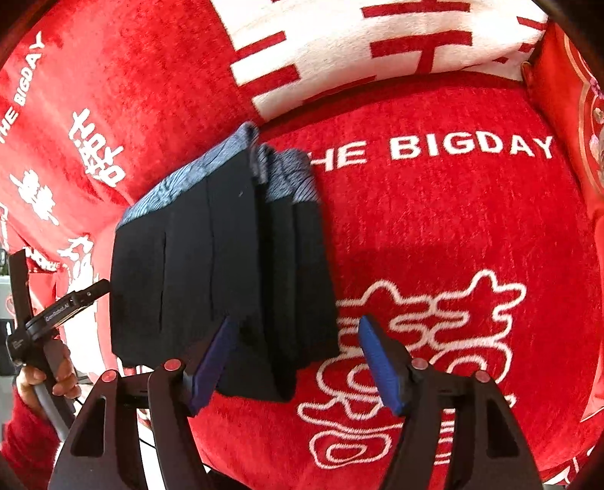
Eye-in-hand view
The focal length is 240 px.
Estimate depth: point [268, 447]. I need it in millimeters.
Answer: Point [268, 447] appears at a camera distance of 152 millimeters.
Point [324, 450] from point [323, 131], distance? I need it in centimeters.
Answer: The segment joining point [324, 450] and point [323, 131] has a length of 27.6 centimeters.
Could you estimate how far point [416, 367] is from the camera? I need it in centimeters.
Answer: Point [416, 367] sits 7.0 centimeters from the camera.
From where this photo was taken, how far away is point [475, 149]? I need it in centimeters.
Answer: Point [475, 149] has a depth from the camera of 14.2 centimeters.
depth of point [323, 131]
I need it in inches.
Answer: Looking through the camera, point [323, 131] is about 8.0 inches away.
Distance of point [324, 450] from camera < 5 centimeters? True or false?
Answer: false
